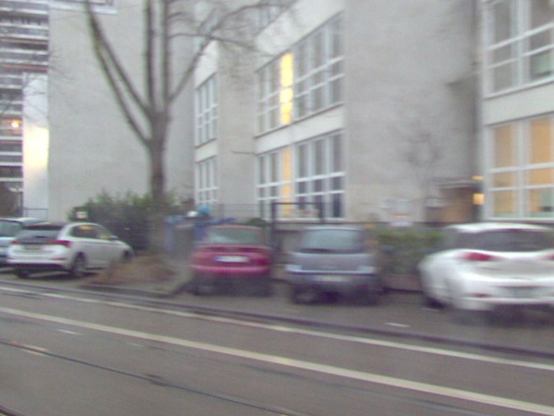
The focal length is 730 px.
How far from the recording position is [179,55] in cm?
3971

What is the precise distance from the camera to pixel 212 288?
48.0 feet

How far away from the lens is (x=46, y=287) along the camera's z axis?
61.4ft

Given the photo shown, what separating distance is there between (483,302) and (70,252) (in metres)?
12.3

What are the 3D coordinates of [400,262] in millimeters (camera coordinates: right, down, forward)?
(3245, 1377, 18849)

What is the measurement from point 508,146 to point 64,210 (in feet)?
78.1

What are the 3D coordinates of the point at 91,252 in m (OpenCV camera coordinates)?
(-4.92, 1.14, 20.15)

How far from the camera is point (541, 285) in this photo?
9.84 meters

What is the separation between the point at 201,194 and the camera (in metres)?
38.1

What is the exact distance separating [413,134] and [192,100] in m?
18.8

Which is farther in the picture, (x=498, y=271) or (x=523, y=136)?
(x=523, y=136)

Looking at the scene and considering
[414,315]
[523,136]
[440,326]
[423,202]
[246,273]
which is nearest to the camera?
[440,326]

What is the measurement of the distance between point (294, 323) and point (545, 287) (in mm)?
3722

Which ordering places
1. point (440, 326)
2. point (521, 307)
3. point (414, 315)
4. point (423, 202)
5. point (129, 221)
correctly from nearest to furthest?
point (521, 307) → point (440, 326) → point (414, 315) → point (423, 202) → point (129, 221)

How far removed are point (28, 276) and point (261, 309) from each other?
9.48 m

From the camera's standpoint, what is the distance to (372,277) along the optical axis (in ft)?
41.7

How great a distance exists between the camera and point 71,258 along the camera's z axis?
62.9 ft

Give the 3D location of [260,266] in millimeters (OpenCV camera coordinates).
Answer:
(-301, 1114, 14498)

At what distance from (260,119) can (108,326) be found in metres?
22.5

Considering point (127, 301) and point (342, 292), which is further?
point (127, 301)

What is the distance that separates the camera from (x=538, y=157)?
74.4ft

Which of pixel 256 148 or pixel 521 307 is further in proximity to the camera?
pixel 256 148

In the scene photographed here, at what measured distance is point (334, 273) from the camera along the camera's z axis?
12753mm
